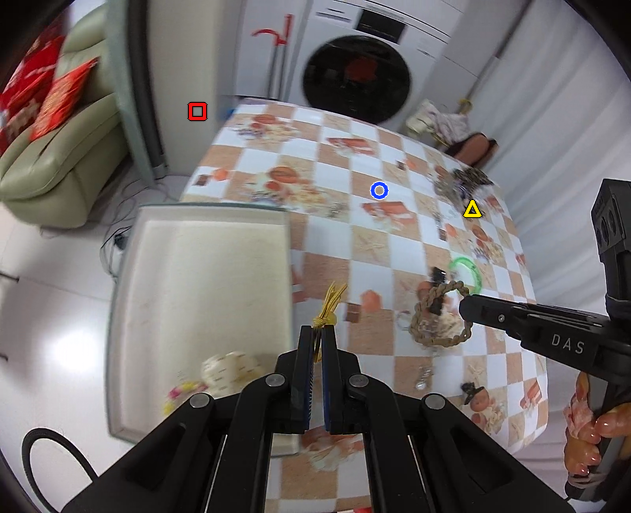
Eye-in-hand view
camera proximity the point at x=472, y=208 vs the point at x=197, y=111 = the point at x=472, y=208
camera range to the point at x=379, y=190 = 0.416 m
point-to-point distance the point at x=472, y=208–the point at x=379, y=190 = 0.259 m
